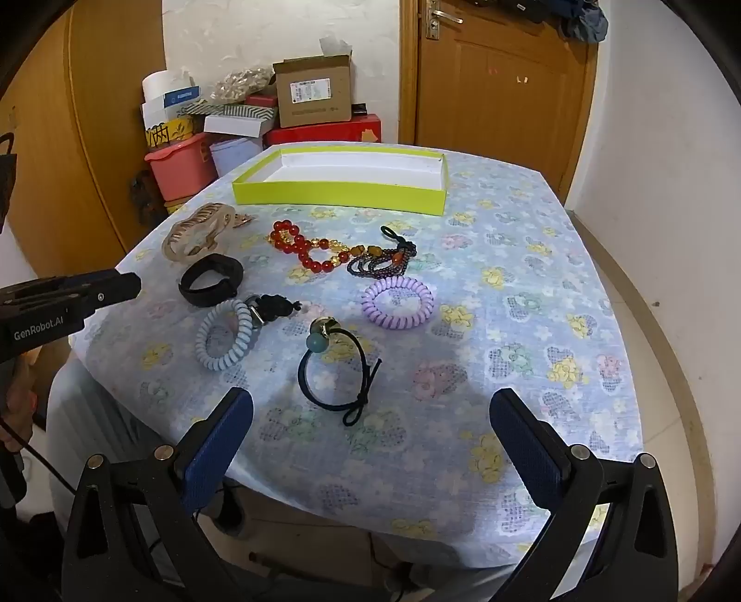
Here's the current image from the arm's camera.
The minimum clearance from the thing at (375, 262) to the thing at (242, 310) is 3.6 in.
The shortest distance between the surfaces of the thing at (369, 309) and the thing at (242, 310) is 3.2 in.
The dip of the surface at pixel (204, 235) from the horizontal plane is 83°.
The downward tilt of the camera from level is 46°.
